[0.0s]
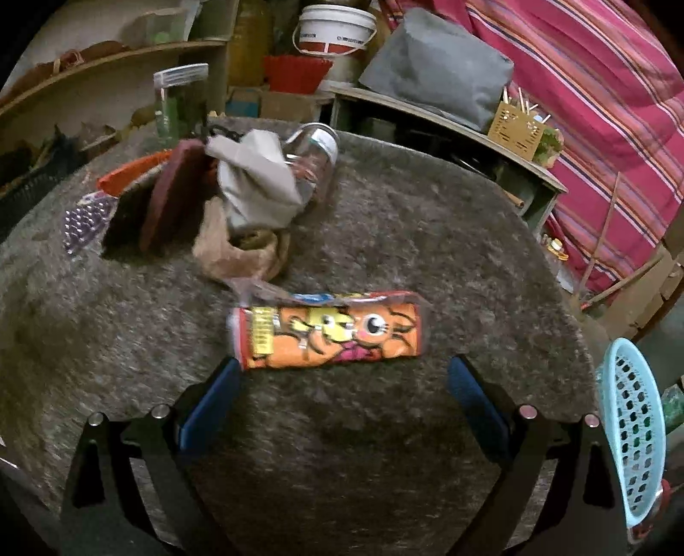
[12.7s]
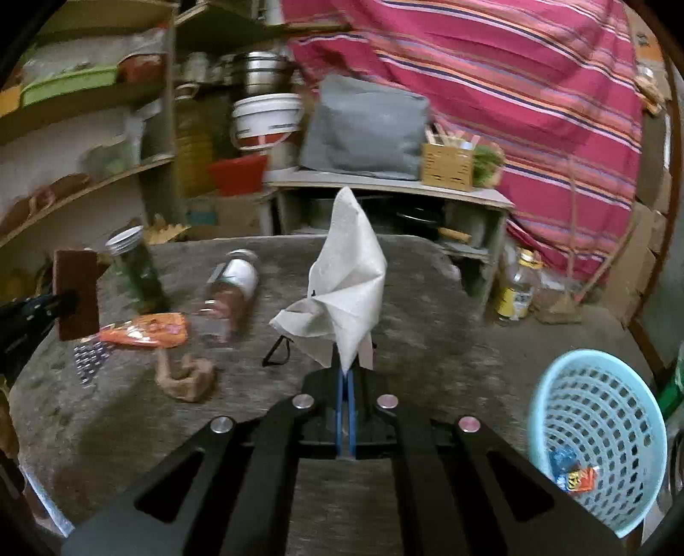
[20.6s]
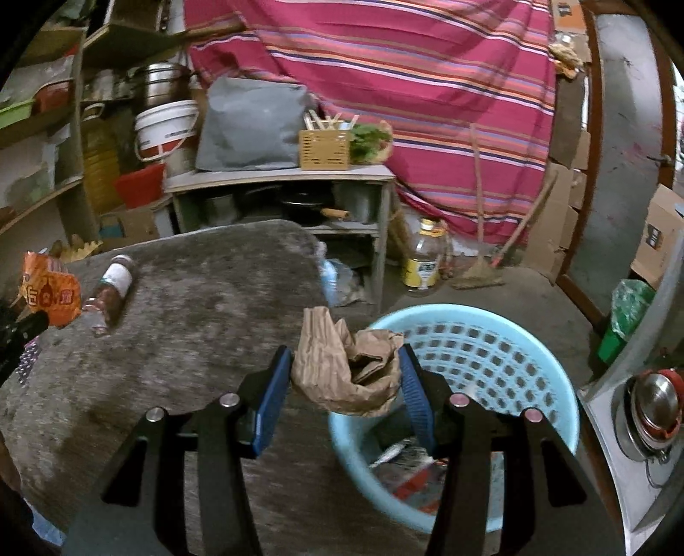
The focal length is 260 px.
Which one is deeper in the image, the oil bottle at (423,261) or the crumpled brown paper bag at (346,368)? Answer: Probably the oil bottle.
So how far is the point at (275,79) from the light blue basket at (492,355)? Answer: Straight line: 116.9 centimetres.
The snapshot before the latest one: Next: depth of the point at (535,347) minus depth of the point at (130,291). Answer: It's 58.4 centimetres farther away.
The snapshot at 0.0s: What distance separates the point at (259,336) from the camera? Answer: It's roughly 11.8 centimetres from the lens.
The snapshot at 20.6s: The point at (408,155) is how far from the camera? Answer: It's roughly 108.9 centimetres from the lens.
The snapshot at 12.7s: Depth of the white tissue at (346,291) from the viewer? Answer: Approximately 10.5 centimetres.
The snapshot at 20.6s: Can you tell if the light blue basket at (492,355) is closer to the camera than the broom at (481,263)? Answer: Yes
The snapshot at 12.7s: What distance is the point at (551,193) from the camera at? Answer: I'd say 90.3 centimetres.
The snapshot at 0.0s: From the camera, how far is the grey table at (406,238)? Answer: That's 22.2 centimetres.
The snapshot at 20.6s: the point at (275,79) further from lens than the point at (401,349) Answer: Yes
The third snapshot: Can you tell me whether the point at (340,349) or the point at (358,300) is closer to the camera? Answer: the point at (340,349)
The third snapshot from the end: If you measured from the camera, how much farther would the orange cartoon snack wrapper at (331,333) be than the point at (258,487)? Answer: The gap is 4.4 centimetres.
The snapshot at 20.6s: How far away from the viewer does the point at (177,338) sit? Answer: It's 25.7 centimetres away.
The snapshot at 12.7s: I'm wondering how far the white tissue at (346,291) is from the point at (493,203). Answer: That's roughly 73.3 centimetres.
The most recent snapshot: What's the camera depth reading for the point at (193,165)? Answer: The camera is 93.0 centimetres from the point at (193,165).
